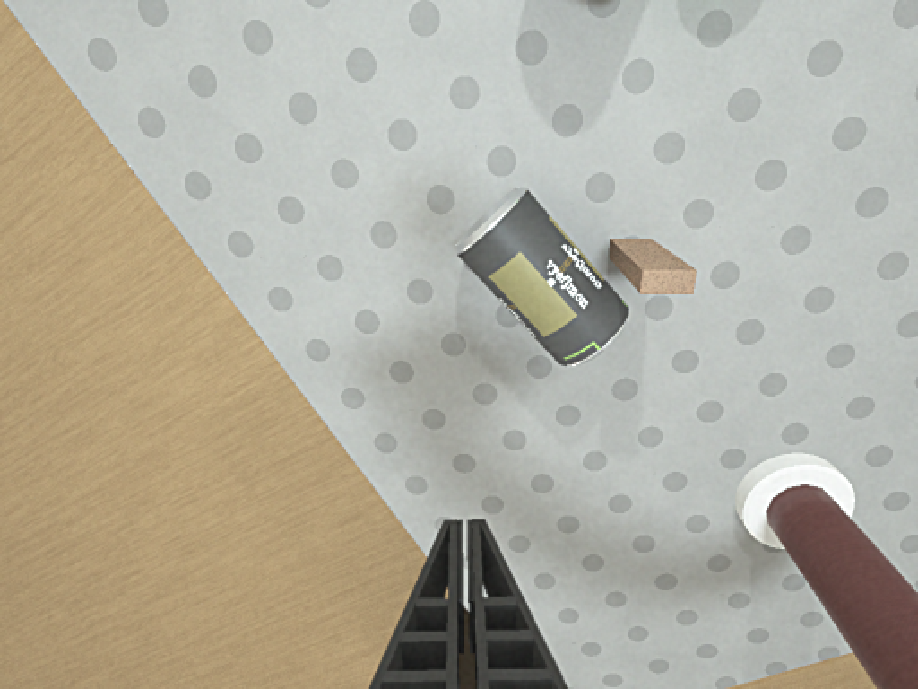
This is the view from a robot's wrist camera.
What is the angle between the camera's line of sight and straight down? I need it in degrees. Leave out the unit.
22
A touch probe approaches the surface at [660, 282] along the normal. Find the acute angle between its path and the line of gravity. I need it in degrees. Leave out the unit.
0
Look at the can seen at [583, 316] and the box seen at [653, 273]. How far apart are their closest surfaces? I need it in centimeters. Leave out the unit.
1.2
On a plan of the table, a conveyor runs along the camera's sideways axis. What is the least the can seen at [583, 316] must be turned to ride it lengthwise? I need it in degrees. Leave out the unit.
47
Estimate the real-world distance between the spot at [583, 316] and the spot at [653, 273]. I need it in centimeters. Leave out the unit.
6.3
